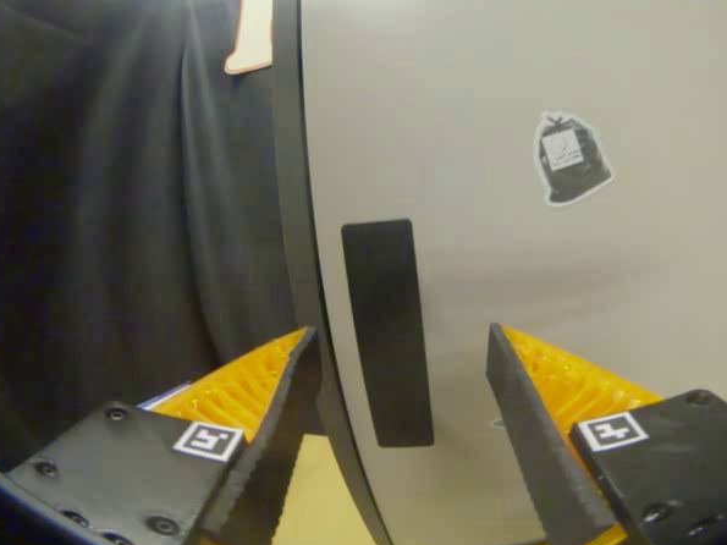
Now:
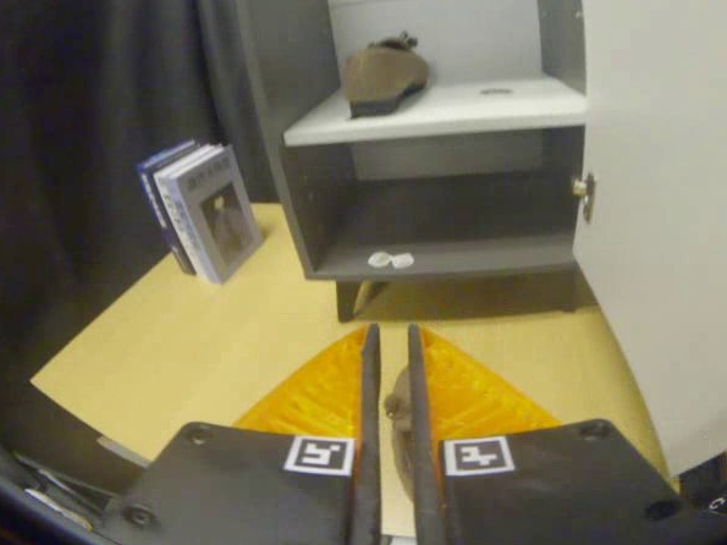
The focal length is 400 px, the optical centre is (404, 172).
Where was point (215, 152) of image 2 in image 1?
hidden
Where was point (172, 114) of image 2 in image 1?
[153, 312]
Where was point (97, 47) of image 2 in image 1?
[66, 225]
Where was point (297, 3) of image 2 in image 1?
hidden
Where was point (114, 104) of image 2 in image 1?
[86, 297]
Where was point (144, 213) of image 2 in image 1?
hidden
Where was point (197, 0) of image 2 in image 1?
[184, 178]
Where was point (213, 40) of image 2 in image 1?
[201, 232]
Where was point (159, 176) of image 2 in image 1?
hidden
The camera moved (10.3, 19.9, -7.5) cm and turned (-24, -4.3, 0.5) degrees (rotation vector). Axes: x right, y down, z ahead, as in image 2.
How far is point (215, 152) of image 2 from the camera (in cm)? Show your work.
In image 1: hidden, so can't triangulate
Depth by eye ≈ 66.2 cm
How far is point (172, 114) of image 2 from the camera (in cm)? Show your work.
In image 1: (153, 312)
Lens distortion: too large to triangulate
Depth by eye ≈ 88.3 cm
